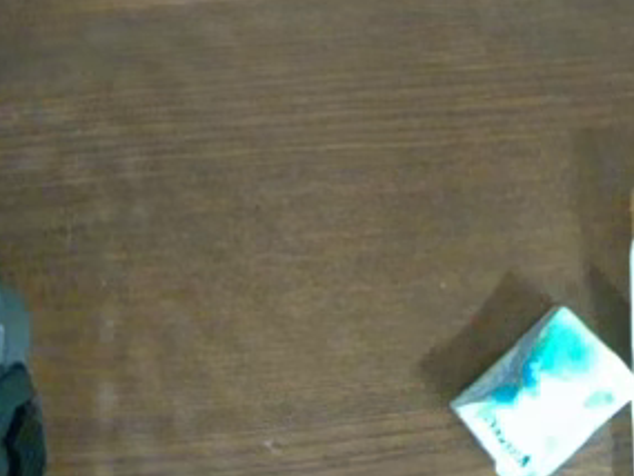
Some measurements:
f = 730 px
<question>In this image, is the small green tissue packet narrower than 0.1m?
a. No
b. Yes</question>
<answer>b</answer>
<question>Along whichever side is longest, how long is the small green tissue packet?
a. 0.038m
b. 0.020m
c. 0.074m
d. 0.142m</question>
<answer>c</answer>
